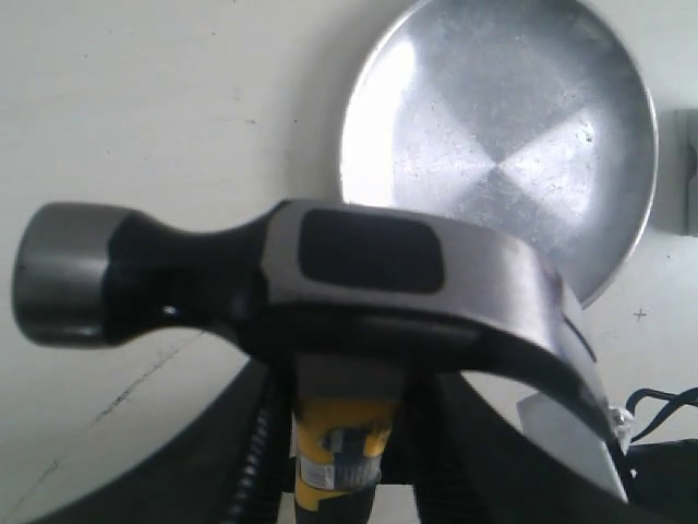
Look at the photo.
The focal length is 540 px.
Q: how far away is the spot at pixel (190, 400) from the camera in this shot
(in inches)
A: 11.0 inches
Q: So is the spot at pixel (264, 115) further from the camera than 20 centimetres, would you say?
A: yes
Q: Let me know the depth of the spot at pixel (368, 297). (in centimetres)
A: 7.1 centimetres
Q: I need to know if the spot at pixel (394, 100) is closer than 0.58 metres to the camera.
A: yes
